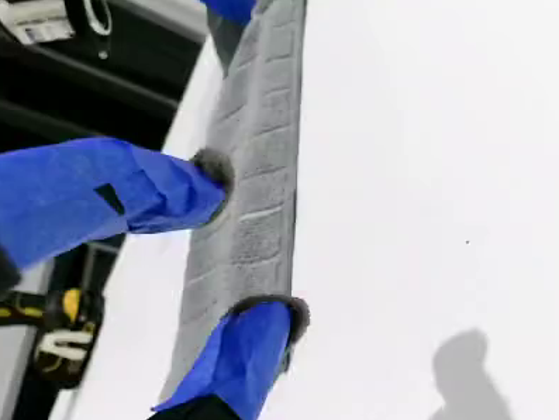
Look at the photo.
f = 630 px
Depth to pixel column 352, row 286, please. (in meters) about 0.212 m
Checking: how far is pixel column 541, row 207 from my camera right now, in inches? about 5.6 in
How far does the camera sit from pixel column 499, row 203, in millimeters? about 156 mm
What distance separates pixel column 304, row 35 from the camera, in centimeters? about 34.8 cm
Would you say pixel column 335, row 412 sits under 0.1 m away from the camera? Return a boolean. false
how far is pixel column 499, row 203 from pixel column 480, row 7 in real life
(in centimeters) about 7.0 cm
